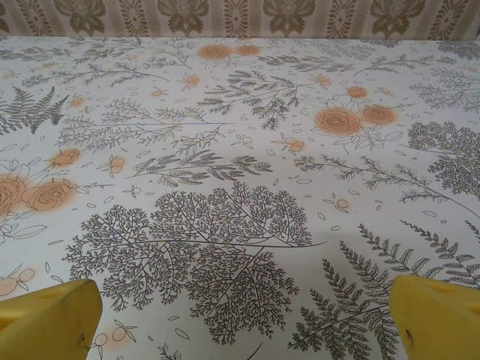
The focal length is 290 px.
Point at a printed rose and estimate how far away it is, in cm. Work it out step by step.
Position in the image: (335, 121)
Edges: (316, 122), (358, 122)
Size in the image = 358 - 316 = 42 px
True size ≈ 3.8 cm
Distance from the camera = focal length · true size / size in the image = 290 · 3.8 / 42 = 26.2 cm
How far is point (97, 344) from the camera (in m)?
0.149
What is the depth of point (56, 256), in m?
0.182
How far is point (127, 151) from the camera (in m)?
0.243
